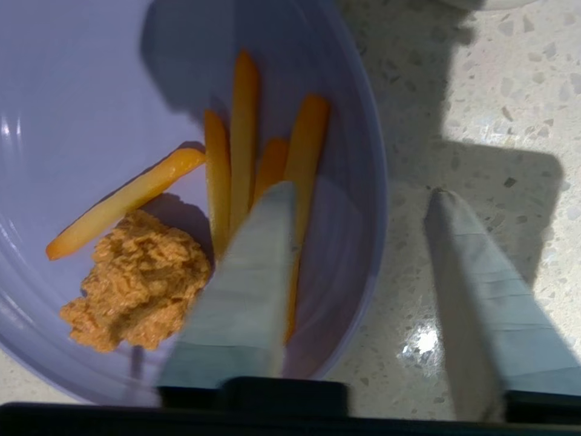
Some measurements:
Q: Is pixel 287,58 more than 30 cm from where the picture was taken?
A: no
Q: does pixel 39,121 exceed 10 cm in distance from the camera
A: yes
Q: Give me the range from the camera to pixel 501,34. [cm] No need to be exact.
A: 11 cm
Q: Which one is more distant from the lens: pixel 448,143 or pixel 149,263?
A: pixel 149,263
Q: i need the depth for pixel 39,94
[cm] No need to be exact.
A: 16 cm
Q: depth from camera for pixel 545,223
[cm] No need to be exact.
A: 13 cm
